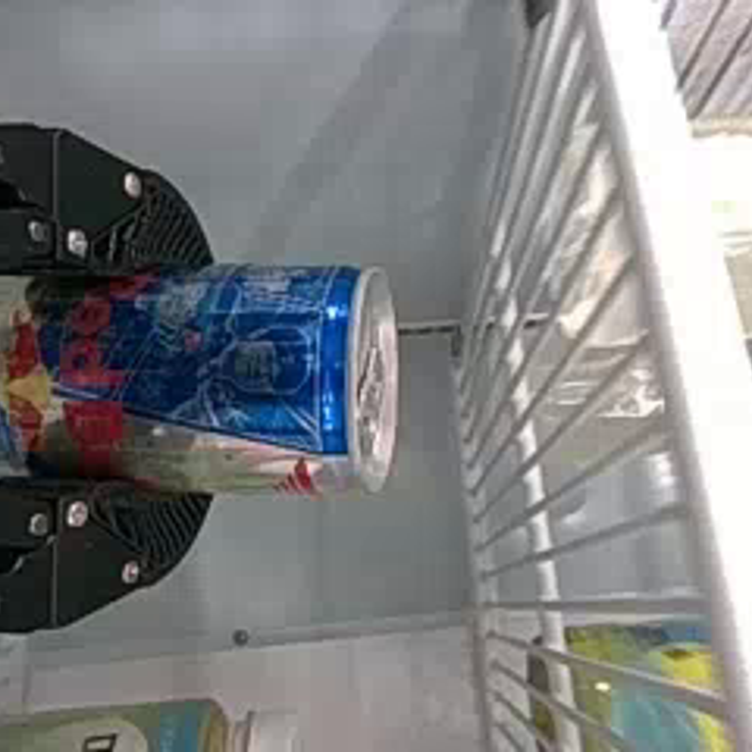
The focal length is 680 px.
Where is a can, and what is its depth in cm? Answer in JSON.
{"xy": [205, 380], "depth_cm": 14.1}
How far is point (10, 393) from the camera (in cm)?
14.4
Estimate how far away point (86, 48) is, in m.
0.210
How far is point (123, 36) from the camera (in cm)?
20.7
